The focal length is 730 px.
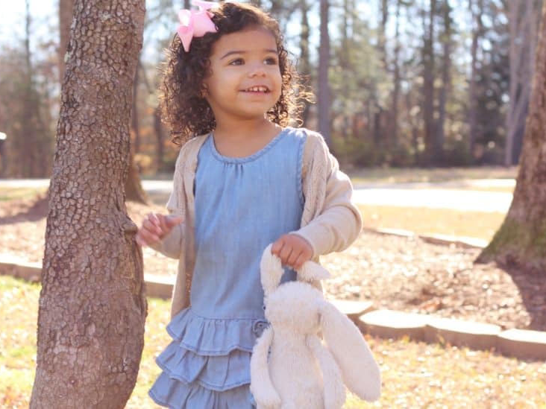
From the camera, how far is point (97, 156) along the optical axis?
2562mm

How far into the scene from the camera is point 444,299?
5192 millimetres

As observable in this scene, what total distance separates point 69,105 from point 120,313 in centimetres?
75

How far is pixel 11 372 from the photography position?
3758 millimetres

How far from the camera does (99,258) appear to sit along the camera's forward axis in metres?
2.55

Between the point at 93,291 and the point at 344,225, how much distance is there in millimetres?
920

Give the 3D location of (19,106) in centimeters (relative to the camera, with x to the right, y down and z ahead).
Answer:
(-1041, -401, 3016)

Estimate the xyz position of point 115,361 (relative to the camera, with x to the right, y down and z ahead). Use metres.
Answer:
(-0.55, 0.55, 2.56)

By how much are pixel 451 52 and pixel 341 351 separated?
34474 millimetres

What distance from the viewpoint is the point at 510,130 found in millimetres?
26755

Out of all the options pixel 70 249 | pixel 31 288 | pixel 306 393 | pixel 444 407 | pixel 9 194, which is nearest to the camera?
pixel 306 393

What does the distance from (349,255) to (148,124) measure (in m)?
31.8

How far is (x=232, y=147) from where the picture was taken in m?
2.44

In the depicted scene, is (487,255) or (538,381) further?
(487,255)

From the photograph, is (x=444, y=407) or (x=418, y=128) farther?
(x=418, y=128)

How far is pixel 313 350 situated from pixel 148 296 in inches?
146

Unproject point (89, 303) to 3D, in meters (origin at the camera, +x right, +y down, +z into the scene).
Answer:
(-0.63, 0.34, 2.54)

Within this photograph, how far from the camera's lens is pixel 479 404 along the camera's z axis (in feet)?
11.5

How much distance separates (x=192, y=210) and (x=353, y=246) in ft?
17.5

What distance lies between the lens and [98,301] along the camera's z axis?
2555mm

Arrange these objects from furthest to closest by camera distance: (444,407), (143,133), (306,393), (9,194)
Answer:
(143,133), (9,194), (444,407), (306,393)

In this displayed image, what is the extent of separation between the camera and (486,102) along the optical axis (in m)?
33.8
